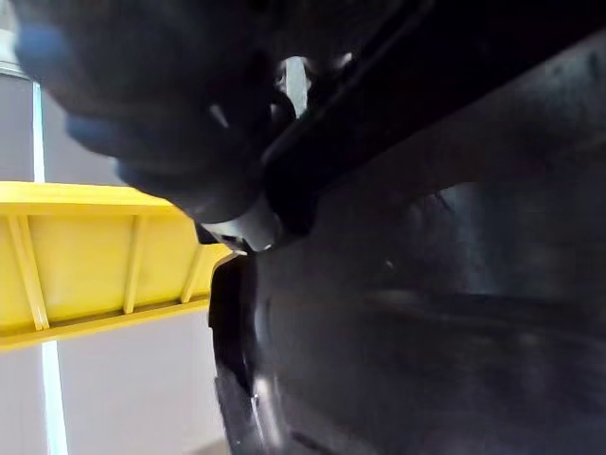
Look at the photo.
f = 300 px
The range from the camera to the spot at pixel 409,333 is 12 cm.
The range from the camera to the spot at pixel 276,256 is 25 cm.
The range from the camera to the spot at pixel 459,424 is 11 cm.
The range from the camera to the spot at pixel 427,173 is 9 cm.
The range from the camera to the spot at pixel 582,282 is 7 cm.
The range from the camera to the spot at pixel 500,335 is 9 cm.
